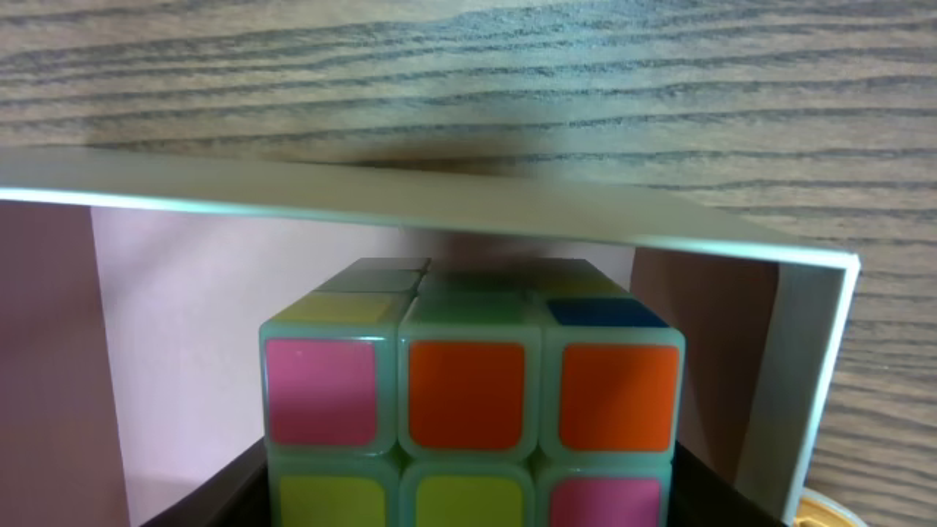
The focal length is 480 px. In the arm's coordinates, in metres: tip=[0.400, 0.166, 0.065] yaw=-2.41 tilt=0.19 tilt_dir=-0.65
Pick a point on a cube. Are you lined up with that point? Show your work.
Cube: pixel (330, 335)
Spot straight below the gripper: (472, 313)
Offset right in the image ≈ -0.016 m
Offset up in the image ≈ 0.032 m, after correcting for the viewing angle (in raw pixels, the point is below the landing spot)
Image right, in the arm's axes = (cos(yaw), sin(yaw)) = (cos(-2.41), sin(-2.41)) = (-0.744, -0.668)
Image up, in the arm's axes = (-sin(yaw), cos(yaw)) = (0.668, -0.744)
Move = offset right · image right + offset up · image up = -0.016 · (-0.744, -0.668) + 0.032 · (0.668, -0.744) = (0.033, -0.013) m
New position = tip + move = (0.400, 0.166) + (0.033, -0.013) = (0.433, 0.153) m
Distance to move = √(0.033² + (-0.013)²) = 0.035 m
Lined up (within 0.02 m)? 0.035 ≥ 0.02, so no
